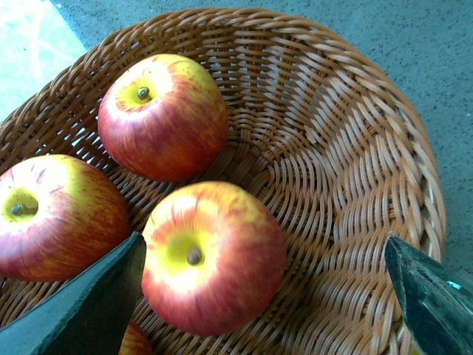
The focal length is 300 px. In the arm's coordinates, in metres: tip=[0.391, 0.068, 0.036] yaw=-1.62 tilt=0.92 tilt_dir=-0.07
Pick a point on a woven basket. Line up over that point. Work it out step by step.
Woven basket: at (329, 144)
Spot straight below the gripper: (254, 252)
Offset right in the image ≈ 0.060 m
Offset up in the image ≈ 0.085 m
Image right, in the arm's axes = (cos(yaw), sin(yaw)) = (cos(-1.62), sin(-1.62)) = (-0.049, -0.999)
Image up, in the arm's axes = (-sin(yaw), cos(yaw)) = (0.999, -0.049)
Move = offset right × image right + offset up × image up = 0.060 × (-0.049, -0.999) + 0.085 × (0.999, -0.049) = (0.082, -0.064) m
Target = tip + move = (0.391, 0.068) + (0.082, -0.064) = (0.473, 0.004) m
Length of the move = √(0.082² + (-0.064)²) = 0.104 m
Lined up to begin with (within 0.02 m)? 0.104 ≥ 0.02, so no
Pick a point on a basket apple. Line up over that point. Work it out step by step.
Basket apple: at (163, 123)
Spot straight below the gripper: (254, 252)
Offset right in the image ≈ -0.045 m
Offset up in the image ≈ 0.064 m
Image right, in the arm's axes = (cos(yaw), sin(yaw)) = (cos(-1.62), sin(-1.62)) = (-0.049, -0.999)
Image up, in the arm's axes = (-sin(yaw), cos(yaw)) = (0.999, -0.049)
Move = offset right × image right + offset up × image up = -0.045 × (-0.049, -0.999) + 0.064 × (0.999, -0.049) = (0.066, 0.042) m
Target = tip + move = (0.391, 0.068) + (0.066, 0.042) = (0.457, 0.110) m
Length of the move = √(0.066² + 0.042²) = 0.078 m
Lined up to begin with (within 0.02 m)? 0.078 ≥ 0.02, so no
